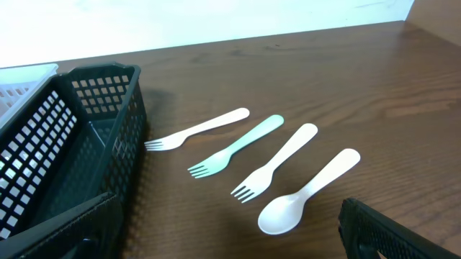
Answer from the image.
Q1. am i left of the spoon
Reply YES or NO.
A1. YES.

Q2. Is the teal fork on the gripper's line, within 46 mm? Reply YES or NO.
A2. NO.

